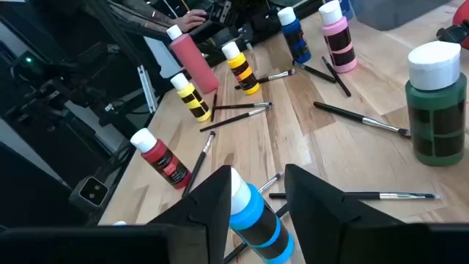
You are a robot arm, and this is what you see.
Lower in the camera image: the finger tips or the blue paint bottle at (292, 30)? the finger tips
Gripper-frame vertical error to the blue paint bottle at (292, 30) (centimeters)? 7.7 cm up
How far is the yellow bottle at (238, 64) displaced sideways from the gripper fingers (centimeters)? 1.3 cm left
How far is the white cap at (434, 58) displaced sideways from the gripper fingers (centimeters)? 11.4 cm right
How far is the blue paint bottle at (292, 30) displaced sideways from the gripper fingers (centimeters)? 8.1 cm right
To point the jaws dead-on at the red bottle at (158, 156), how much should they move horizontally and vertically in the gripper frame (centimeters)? 12.0 cm left; 8.7 cm down
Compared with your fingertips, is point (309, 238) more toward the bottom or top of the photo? bottom
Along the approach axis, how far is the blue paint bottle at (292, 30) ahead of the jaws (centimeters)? 35.7 cm
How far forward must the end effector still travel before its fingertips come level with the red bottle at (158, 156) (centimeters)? 19.1 cm
